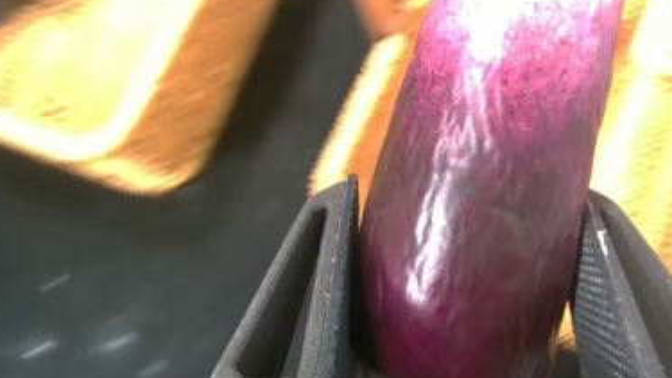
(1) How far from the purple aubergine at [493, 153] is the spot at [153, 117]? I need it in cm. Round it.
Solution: 22
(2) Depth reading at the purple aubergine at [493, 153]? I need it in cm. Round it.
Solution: 10
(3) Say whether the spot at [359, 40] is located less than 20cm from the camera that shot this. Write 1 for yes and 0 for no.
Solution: 0
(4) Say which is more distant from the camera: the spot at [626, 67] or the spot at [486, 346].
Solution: spot at [626, 67]
